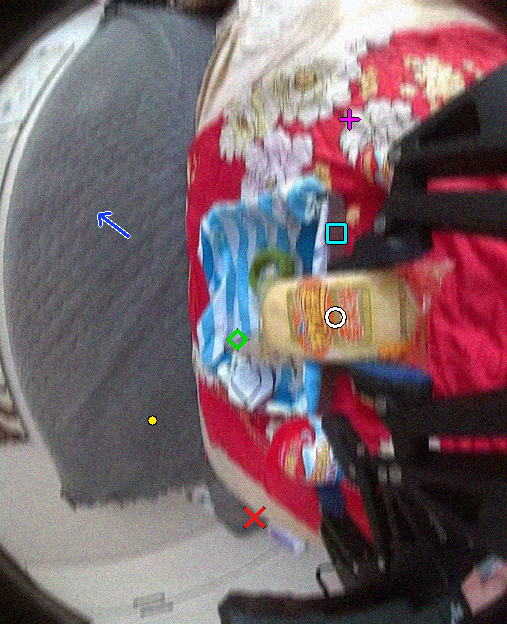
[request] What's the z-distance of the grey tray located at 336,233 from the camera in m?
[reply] 0.244 meters
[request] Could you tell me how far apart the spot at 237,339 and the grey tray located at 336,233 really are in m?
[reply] 0.171 meters
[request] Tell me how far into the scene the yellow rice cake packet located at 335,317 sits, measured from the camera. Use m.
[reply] 0.101 meters
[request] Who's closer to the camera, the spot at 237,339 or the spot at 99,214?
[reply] The spot at 237,339
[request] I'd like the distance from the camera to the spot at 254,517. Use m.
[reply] 0.751 meters
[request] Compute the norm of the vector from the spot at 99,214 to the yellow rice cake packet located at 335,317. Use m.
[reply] 0.641 meters
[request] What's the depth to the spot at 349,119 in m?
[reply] 0.202 meters
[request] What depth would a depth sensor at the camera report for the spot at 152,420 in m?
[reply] 0.597 meters
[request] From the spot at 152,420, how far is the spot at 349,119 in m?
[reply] 0.807 meters
